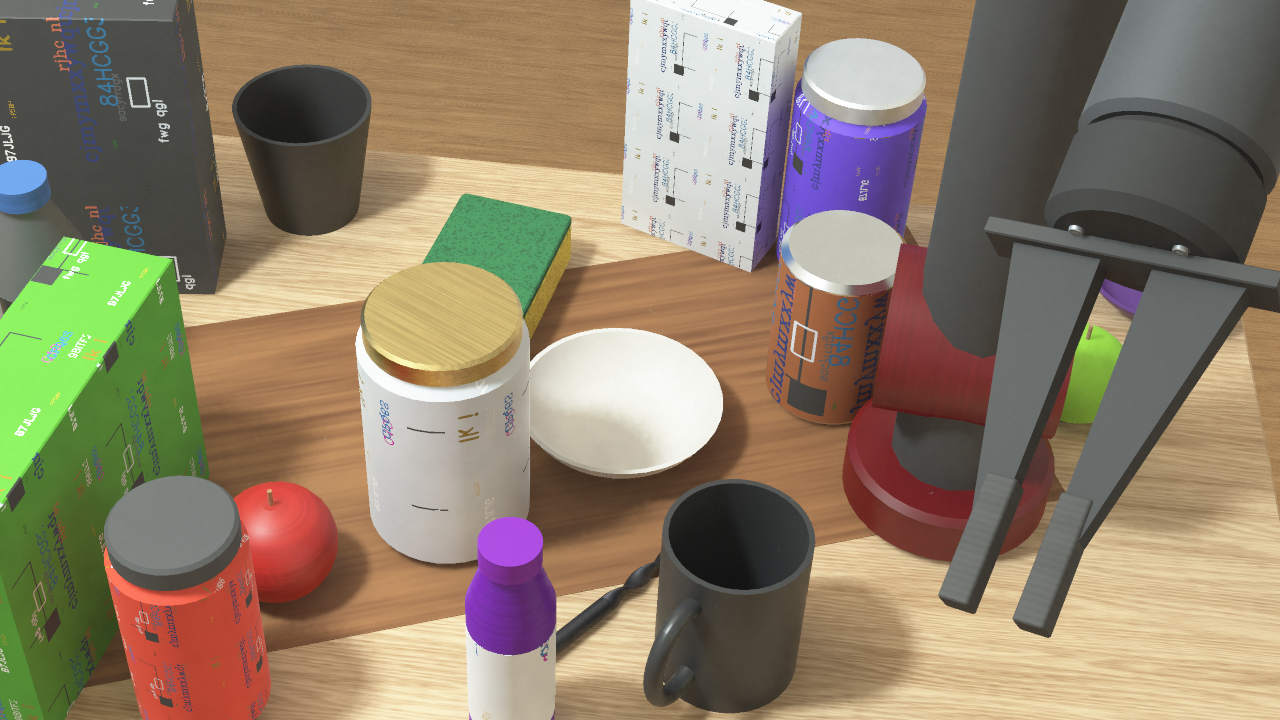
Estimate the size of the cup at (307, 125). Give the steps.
Physical size ~ 10.9 cm
Edge pixels: (288, 66), (342, 226)
Size in pixels = sqrt((342 - 288)**2 + (226 - 66)**2) = 169 px
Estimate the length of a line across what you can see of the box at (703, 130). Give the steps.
Physical size ~ 10.3 cm
Edge pixels: (625, 121), (786, 140)
Size in pixels = sqrt((786 - 625)**2 + (140 - 121)**2) = 162 px
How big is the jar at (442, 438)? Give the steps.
Physical size ~ 16.4 cm
Edge pixels: (442, 262), (442, 562)
Size in pixels = 562 - 262 = 300 px
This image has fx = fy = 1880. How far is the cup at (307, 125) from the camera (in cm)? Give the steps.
Distance from the camera = focal length * physical size / size in pixels = 1880 * 10.9 / 169 = 121.3 cm
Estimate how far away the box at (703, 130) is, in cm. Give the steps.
Distance from the camera = focal length * physical size / size in pixels = 1880 * 10.3 / 162 = 119.5 cm
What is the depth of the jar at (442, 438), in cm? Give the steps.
Distance from the camera = focal length * physical size / size in pixels = 1880 * 16.4 / 300 = 102.8 cm
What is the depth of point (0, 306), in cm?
103.0
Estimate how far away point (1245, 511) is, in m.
1.08
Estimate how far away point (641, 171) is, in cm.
120.6
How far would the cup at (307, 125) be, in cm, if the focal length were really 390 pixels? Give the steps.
Distance from the camera = focal length * physical size / size in pixels = 390 * 10.9 / 169 = 25.2 cm
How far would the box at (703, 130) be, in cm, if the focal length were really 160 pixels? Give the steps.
Distance from the camera = focal length * physical size / size in pixels = 160 * 10.3 / 162 = 10.2 cm
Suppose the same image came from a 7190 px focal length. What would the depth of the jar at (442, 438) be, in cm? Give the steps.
Distance from the camera = focal length * physical size / size in pixels = 7190 * 16.4 / 300 = 393.1 cm
